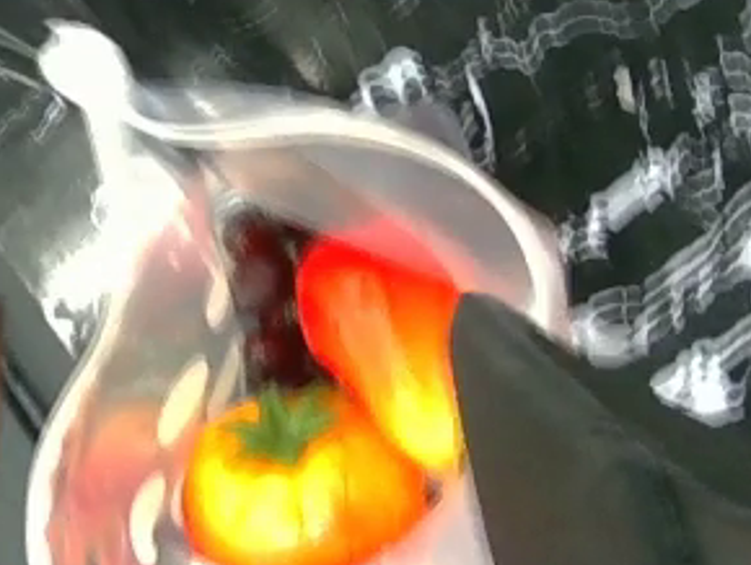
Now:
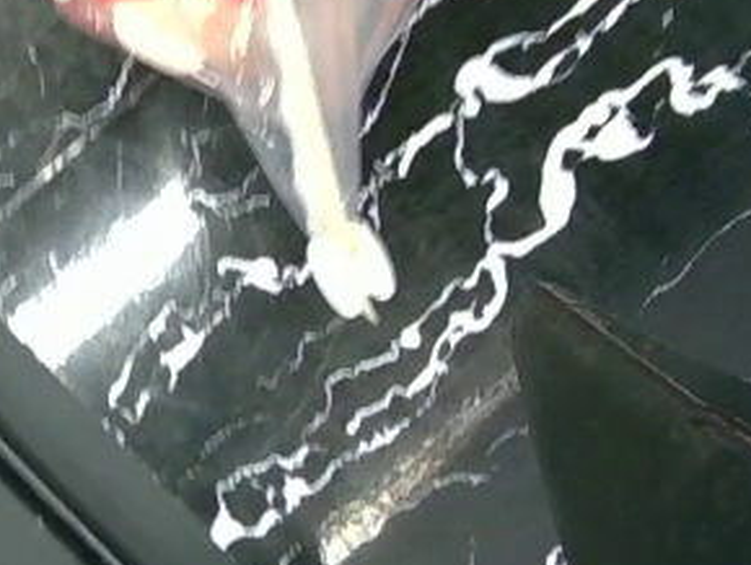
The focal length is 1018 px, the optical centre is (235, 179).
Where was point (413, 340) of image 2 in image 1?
hidden
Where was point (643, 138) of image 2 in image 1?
[735, 398]
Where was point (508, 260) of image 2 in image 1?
hidden
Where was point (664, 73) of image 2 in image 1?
out of view
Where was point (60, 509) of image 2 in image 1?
out of view
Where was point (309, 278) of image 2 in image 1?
hidden
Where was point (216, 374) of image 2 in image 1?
out of view
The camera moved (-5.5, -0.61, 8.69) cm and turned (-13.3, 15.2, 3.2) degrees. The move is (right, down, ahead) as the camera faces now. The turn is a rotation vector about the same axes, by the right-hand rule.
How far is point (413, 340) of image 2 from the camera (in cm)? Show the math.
Same point in image 1: hidden, so can't triangulate
Depth by eye: about 35.6 cm
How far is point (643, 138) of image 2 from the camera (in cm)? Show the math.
Same point in image 1: (735, 398)
Lens distortion: small
With the camera's turn undone = (735, 398) rotated by (13.3, -15.2, -3.2) degrees = (429, 131)
Shift in x = 429 - 643 = -214 px
Pixels from centre = 429 - 235 = 194 px
Depth = (focal length * move right - pixels from centre * move ahead) / shift = (1018 * (-5.5) - 194 * 8.69) / (-214) = (-5599 - 1685.86) / (-214) = -7284.86 / (-214) = 34.0 cm
